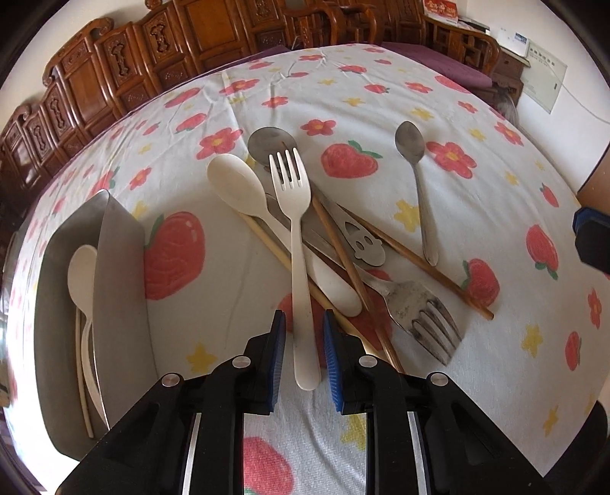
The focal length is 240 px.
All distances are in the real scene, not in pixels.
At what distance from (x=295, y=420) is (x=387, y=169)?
0.625 feet

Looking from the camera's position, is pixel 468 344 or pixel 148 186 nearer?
pixel 468 344

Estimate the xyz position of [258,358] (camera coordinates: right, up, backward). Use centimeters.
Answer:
(-1.8, -3.8, -8.3)

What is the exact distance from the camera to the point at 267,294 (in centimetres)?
14.0

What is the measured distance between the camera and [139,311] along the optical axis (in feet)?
0.435

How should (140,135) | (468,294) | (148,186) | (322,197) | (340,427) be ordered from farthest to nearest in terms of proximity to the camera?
(140,135), (148,186), (322,197), (468,294), (340,427)

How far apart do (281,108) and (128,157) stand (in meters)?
0.242

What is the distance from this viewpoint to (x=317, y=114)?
0.733 feet

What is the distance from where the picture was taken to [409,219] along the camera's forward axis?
0.152 meters

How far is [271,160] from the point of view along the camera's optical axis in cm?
17.0

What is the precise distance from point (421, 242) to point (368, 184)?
0.198 ft

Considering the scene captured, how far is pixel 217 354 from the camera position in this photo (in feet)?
0.413

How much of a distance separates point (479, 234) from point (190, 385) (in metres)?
0.197

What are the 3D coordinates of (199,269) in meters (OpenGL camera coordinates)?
(-0.074, -0.007, -0.153)

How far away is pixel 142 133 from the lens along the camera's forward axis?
28.6 cm

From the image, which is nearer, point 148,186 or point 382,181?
point 382,181

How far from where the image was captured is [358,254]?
0.140 meters
